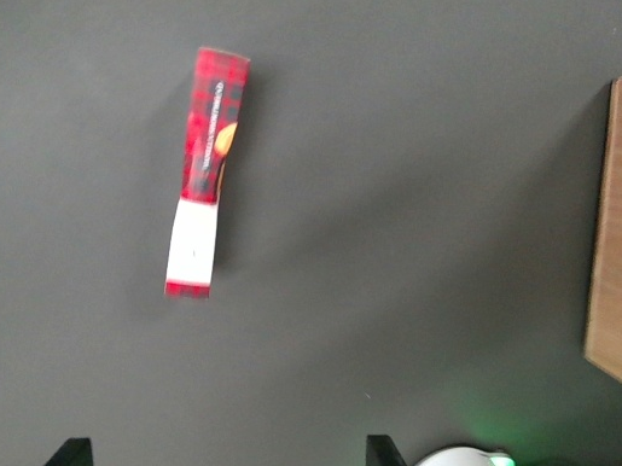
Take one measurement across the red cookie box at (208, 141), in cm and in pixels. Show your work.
Actual size ≈ 20.8 cm
Endpoints: (181, 294), (225, 52)
Size in the image = √((225 - 181)² + (294 - 52)²) = 246 px
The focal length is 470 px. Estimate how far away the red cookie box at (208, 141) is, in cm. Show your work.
Depth = focal length · actual size / size in the image = 470 · 20.8 / 246 = 39.7 cm
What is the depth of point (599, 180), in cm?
54.0
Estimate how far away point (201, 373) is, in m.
0.571
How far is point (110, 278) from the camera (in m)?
0.514
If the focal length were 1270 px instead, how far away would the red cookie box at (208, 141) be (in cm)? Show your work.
Depth = focal length · actual size / size in the image = 1270 · 20.8 / 246 = 107.4 cm
